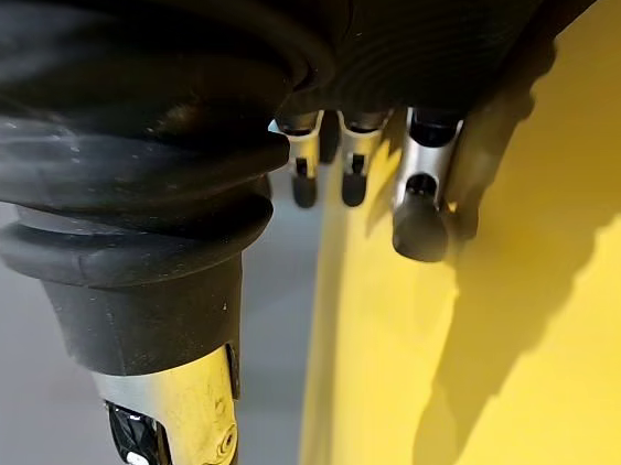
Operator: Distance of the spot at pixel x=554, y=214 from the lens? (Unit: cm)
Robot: Its depth is about 9.7 cm.
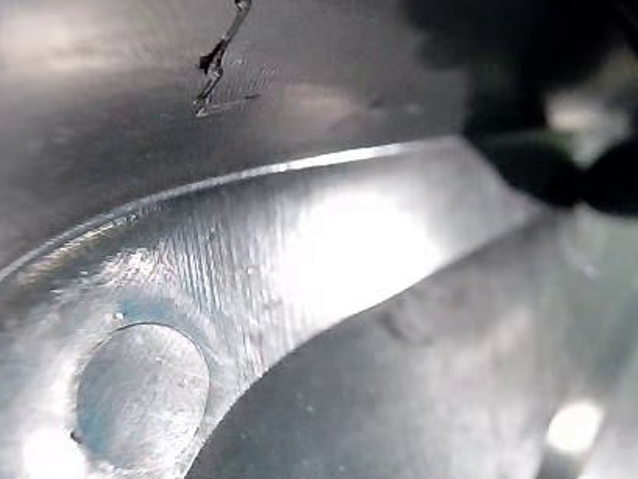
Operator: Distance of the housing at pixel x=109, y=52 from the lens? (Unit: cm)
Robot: Its depth is about 5.3 cm.
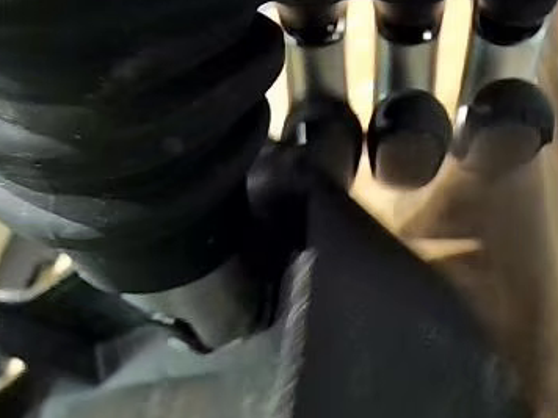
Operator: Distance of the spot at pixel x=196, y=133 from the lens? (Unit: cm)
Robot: Its depth is about 6.5 cm.
